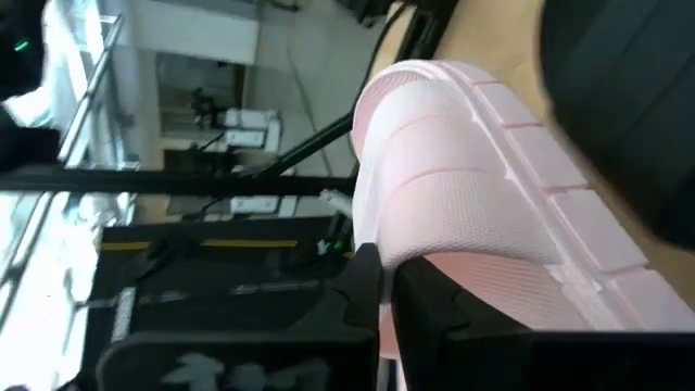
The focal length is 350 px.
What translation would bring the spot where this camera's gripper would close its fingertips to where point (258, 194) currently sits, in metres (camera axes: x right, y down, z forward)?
(-0.169, -0.022, 0.520)

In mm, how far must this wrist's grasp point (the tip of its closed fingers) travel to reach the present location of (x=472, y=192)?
33

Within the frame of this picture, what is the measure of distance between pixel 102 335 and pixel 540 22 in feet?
7.617

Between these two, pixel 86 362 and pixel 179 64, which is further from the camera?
pixel 179 64

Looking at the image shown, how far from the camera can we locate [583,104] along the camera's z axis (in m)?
0.326

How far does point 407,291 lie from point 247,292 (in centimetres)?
248.9

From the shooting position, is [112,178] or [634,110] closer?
[634,110]

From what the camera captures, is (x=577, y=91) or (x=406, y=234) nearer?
(x=406, y=234)

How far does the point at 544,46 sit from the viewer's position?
36.2cm

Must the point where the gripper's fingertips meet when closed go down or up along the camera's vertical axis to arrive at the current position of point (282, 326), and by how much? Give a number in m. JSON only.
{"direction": "down", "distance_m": 0.858}

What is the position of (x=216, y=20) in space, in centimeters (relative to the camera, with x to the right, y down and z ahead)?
(-173.0, -233.4, 461.0)

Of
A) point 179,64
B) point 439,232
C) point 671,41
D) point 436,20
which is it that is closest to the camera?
point 439,232

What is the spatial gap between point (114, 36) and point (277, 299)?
3978mm

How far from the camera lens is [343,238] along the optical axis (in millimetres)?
838

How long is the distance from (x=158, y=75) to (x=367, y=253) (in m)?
5.275

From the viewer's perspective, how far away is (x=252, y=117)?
4.482m

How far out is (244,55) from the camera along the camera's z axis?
15.822ft

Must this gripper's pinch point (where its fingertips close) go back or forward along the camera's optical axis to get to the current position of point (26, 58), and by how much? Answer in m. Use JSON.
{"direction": "forward", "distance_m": 0.152}

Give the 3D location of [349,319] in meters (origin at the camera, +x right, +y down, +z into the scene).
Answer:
(0.000, 0.021, 0.061)

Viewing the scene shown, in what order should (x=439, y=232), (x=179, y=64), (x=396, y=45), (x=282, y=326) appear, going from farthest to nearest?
(x=179, y=64) → (x=282, y=326) → (x=396, y=45) → (x=439, y=232)

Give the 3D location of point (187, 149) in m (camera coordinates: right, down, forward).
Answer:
(-2.146, -0.639, 4.691)

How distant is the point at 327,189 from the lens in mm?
670

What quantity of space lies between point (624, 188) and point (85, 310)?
2374 mm

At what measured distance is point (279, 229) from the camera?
255.6 cm

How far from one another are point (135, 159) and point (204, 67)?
1511 millimetres

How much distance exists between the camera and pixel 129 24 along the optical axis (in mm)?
4272

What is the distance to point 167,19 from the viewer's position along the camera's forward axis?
440.8 cm
